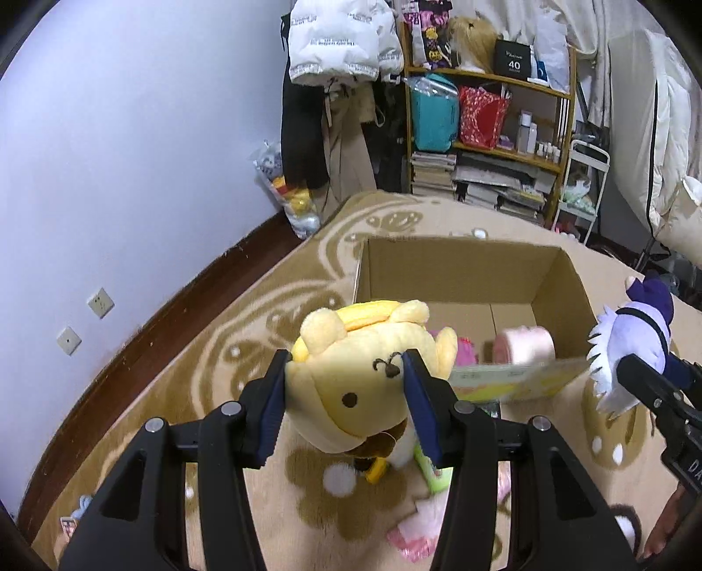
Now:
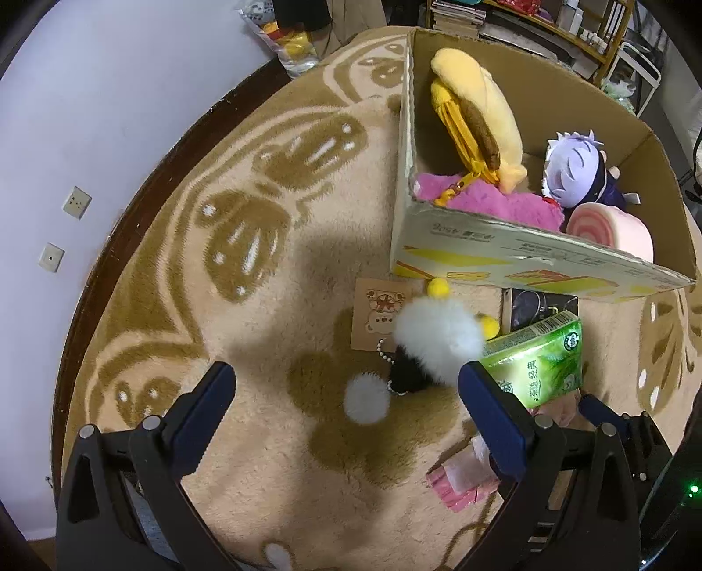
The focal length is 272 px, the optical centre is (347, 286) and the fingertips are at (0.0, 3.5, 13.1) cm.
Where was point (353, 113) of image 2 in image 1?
[337, 289]
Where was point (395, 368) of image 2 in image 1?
[357, 459]
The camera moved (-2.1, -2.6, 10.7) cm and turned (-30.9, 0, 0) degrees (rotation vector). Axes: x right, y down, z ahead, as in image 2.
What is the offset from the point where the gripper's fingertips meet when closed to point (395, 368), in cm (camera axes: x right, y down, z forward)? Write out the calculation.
In image 1: (357, 459)
Lens distortion: too large to triangulate
Depth: about 15.7 cm
Right of the camera: about 2.9 cm
Down from the camera: about 4.9 cm
Offset = (right, down, depth) - fingertips = (2.9, 4.9, 15.7) - (0.0, 3.5, 13.1) = (2.9, 1.4, 2.6) cm
Between the fingers? no
